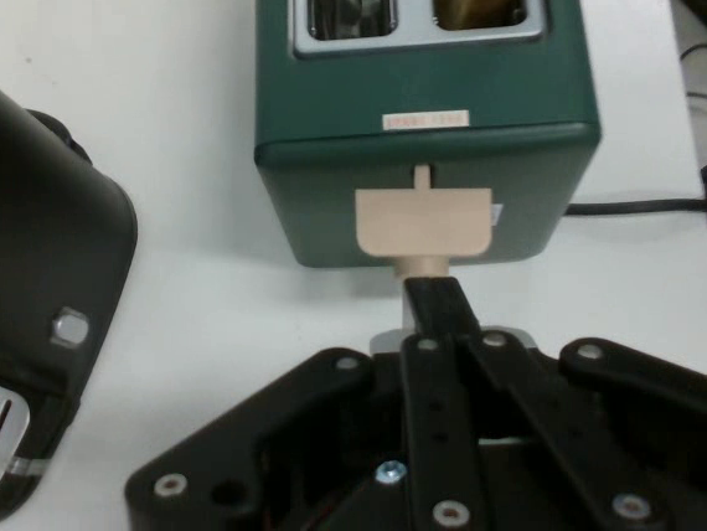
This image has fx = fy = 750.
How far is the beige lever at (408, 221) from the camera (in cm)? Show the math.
Real span ≈ 4.6 cm
Opposite edges: (357, 225), (492, 217)
Span in the image = √((492 - 357)² + (225 - 217)²) = 135 px
Distance from the camera = focal length × real span / span in the image = 750 × 4.6 / 135 = 25.6 cm
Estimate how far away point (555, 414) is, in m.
0.12
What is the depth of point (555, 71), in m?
0.27
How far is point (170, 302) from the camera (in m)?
0.42
